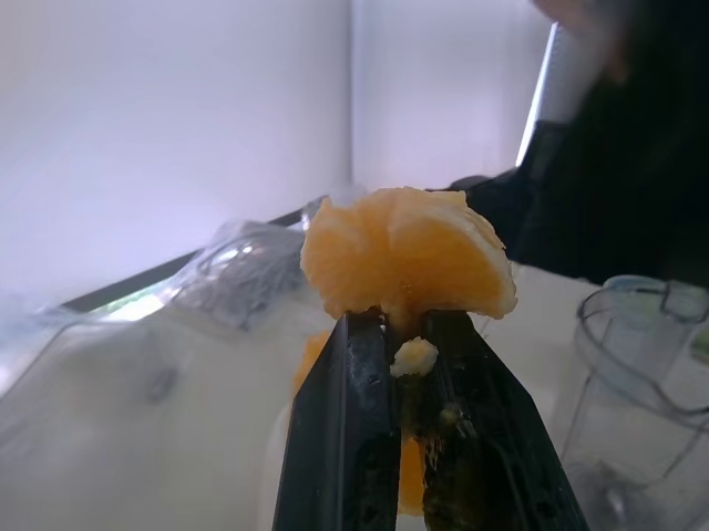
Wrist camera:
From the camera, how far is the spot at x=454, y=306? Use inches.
3.2

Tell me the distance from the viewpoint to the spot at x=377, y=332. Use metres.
0.076

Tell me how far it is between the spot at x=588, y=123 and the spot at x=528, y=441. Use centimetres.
92.9

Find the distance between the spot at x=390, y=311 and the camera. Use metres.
0.084

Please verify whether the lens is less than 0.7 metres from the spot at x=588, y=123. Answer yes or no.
no

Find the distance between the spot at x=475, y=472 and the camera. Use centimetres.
6.1

